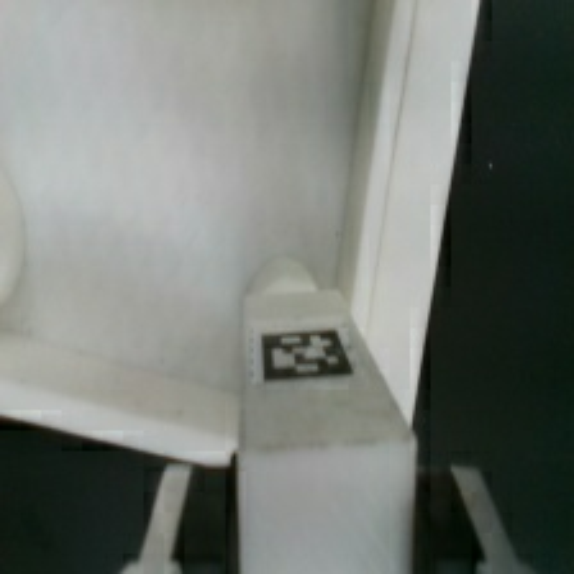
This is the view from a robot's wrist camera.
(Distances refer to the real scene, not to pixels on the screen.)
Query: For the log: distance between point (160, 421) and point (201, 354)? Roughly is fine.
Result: 0.03 m
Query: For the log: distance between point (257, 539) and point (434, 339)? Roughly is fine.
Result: 0.13 m
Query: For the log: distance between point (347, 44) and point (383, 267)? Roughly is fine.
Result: 0.05 m
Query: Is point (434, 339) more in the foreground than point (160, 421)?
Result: no
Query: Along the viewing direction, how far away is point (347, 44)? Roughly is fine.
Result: 0.15 m
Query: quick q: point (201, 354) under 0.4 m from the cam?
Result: yes
